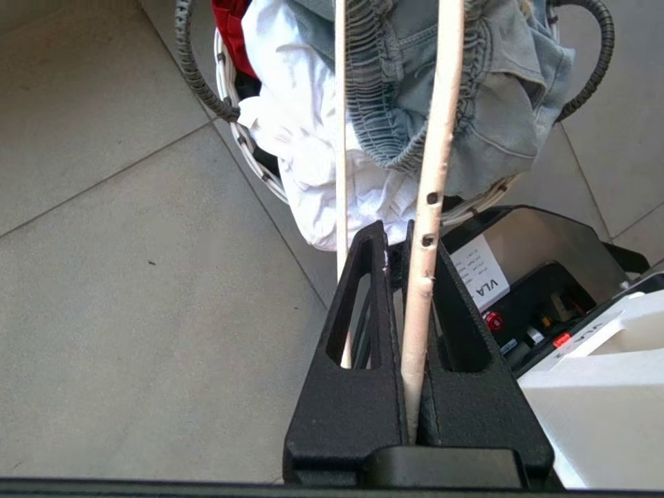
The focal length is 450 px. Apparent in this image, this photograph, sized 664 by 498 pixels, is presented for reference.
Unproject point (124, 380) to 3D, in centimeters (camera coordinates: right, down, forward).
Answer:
(-35.0, 22.3, 77.6)

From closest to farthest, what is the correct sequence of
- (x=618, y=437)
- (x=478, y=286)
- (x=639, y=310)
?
(x=618, y=437)
(x=639, y=310)
(x=478, y=286)

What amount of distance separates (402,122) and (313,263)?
45.9 centimetres

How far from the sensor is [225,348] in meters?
0.806

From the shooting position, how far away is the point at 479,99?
397mm

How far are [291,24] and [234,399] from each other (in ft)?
2.117

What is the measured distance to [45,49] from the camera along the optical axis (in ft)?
2.307

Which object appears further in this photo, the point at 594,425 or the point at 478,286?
the point at 478,286

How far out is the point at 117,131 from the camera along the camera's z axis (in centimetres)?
73.8

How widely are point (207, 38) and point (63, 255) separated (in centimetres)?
42.0

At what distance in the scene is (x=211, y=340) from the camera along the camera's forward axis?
800 millimetres

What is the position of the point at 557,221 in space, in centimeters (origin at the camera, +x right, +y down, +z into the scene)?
(32.7, -4.0, 63.7)

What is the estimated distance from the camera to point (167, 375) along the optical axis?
79.0 cm

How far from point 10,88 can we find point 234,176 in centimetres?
34.7

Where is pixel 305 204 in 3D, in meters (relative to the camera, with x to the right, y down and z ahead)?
(-0.026, -0.045, 0.454)

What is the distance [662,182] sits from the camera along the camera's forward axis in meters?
0.978

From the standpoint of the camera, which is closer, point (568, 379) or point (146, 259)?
point (568, 379)

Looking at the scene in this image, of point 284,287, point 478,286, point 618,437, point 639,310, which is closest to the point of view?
point 618,437

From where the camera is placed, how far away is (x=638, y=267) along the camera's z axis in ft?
2.329

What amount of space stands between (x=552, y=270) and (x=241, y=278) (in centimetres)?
50.6

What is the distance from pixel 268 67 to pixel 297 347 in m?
0.546

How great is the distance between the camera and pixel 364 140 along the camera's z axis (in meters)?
0.415

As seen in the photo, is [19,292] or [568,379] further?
[19,292]
